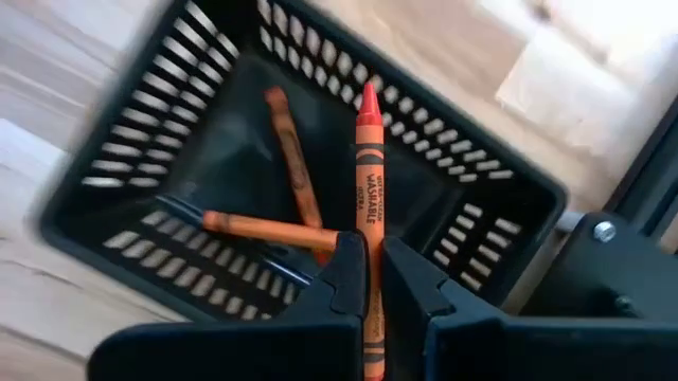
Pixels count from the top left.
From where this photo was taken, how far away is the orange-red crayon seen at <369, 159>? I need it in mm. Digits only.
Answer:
103
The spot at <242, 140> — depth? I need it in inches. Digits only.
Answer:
6.4
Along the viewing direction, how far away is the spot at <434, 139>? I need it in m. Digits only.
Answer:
0.144
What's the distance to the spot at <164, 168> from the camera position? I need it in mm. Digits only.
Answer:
154
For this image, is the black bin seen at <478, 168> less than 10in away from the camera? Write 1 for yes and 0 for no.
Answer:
1
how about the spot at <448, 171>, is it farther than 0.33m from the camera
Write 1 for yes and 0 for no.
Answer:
0
